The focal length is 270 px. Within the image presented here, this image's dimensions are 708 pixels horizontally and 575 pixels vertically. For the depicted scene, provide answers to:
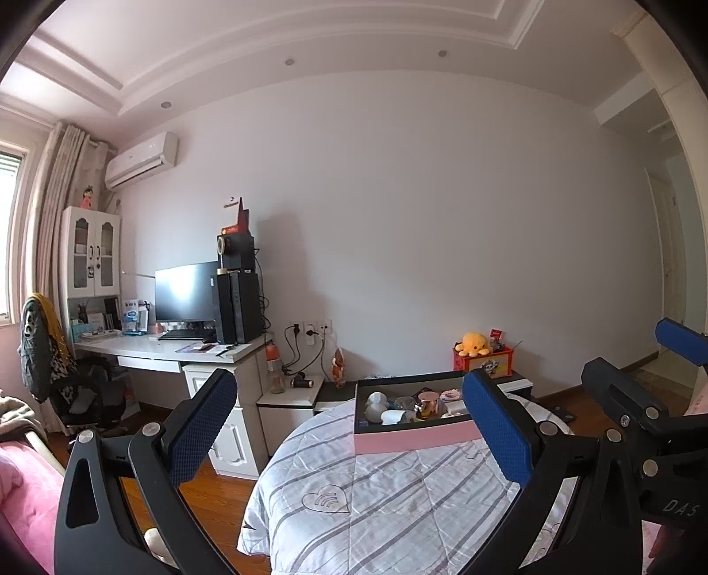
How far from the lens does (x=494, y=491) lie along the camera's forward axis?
0.258m

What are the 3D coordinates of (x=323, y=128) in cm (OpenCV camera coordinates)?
(-15.6, -108.3, 158.5)

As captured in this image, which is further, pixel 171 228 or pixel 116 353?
pixel 171 228

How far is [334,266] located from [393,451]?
4.104 ft

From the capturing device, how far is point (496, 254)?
1.517 meters

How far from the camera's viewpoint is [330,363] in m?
1.583

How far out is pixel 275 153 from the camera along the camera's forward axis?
1609mm

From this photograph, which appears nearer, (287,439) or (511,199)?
(287,439)

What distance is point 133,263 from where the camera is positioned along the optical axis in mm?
1702

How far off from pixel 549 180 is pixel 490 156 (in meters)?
0.530

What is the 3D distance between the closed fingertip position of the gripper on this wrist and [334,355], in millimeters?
1377

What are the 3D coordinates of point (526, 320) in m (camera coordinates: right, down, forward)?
(1.174, 0.192, 1.504)

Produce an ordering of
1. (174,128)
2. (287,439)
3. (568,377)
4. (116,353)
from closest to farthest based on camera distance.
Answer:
(287,439) < (116,353) < (568,377) < (174,128)

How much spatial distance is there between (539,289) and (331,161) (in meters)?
1.600

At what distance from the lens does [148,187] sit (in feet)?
5.546

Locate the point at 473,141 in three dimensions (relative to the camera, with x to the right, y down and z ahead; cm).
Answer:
(86.4, -102.0, 151.7)

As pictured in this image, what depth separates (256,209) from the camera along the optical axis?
5.301 feet

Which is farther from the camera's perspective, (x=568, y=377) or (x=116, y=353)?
(x=568, y=377)

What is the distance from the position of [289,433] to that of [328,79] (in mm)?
2320

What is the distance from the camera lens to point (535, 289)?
1.497 metres

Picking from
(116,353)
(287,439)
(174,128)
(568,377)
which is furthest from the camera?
(174,128)

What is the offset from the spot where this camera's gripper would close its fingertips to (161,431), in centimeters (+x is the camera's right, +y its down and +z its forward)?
(-5.9, 1.0, -6.7)

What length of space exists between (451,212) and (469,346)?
80.7 cm

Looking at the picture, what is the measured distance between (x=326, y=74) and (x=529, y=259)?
6.440 feet

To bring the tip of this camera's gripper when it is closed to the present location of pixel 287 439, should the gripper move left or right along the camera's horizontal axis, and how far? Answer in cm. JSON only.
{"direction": "left", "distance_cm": 11.8}

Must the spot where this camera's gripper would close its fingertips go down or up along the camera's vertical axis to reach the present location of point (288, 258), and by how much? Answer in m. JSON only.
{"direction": "up", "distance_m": 0.229}

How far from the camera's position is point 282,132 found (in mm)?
1604
